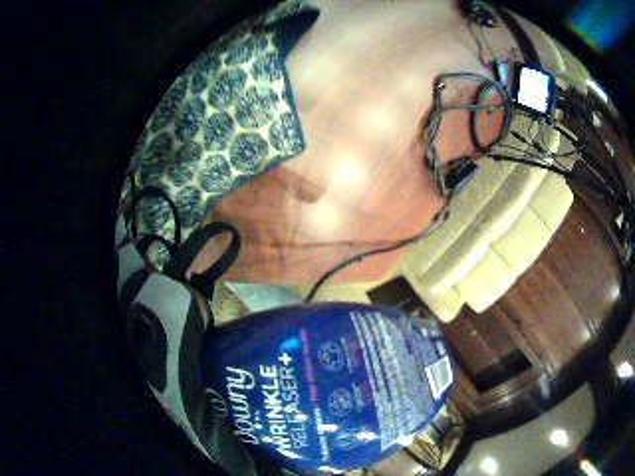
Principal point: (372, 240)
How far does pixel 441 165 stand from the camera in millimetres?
227

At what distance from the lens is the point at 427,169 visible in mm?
221

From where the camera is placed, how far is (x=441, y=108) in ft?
0.484

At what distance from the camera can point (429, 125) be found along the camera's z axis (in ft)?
0.545

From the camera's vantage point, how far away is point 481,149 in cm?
23.6

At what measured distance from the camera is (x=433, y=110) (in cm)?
15.5

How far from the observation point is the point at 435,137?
17.6 cm
